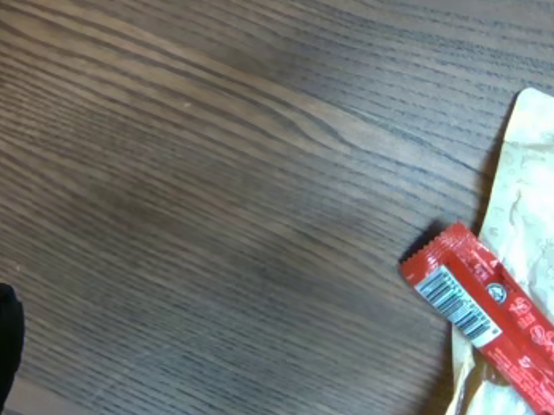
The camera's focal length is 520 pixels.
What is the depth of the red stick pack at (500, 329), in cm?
20.3
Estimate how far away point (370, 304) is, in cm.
21.9
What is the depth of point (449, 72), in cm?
22.4
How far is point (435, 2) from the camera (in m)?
0.23
